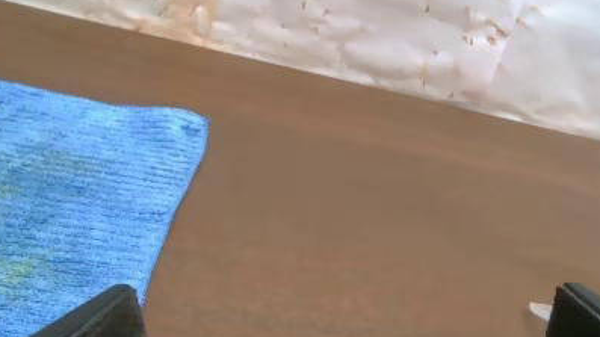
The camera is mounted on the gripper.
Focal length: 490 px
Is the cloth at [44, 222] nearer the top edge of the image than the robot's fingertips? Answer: yes
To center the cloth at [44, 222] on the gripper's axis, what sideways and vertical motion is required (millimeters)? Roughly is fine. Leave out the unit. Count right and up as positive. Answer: -190, -110
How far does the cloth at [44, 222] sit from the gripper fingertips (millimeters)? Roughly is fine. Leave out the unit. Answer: 273
